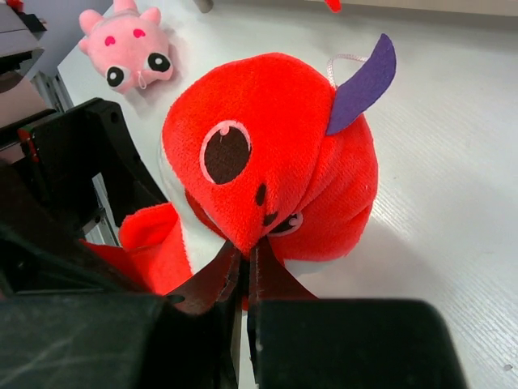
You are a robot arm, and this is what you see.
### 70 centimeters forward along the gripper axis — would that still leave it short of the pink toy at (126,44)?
No

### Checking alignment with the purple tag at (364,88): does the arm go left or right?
I'd say right.

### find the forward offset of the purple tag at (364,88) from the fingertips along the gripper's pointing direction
Close to 2.2 centimeters.

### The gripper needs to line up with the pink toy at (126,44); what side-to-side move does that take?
Around 17.7 centimeters left.

